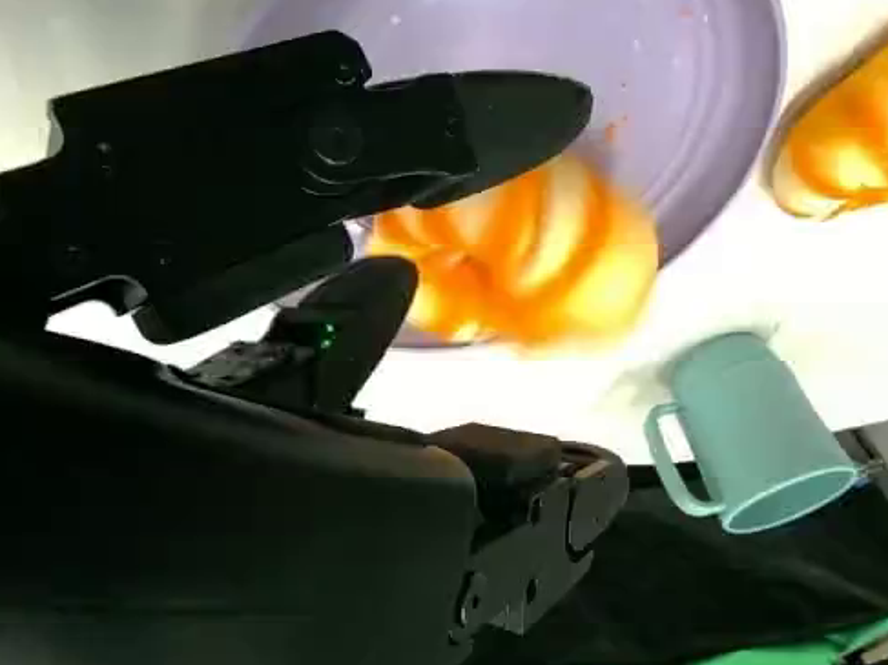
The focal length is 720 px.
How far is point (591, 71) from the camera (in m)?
0.240
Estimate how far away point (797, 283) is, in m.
0.393
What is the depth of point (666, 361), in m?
0.422
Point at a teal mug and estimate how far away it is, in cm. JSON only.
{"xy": [774, 465], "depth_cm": 37.3}
